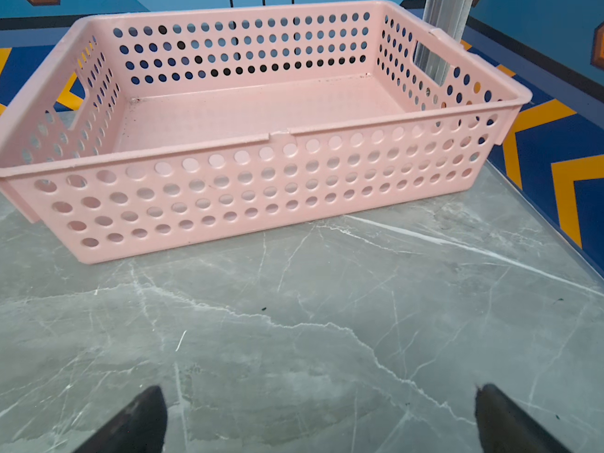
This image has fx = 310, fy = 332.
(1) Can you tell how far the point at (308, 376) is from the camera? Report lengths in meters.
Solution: around 0.173 meters
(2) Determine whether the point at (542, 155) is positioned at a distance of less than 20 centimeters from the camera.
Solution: nope
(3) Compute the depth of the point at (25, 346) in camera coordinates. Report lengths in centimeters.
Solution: around 18.9 centimeters
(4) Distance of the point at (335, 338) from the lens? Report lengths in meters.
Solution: around 0.186 meters
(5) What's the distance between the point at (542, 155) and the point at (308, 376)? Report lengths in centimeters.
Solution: around 31.3 centimeters
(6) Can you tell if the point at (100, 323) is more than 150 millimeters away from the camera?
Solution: yep
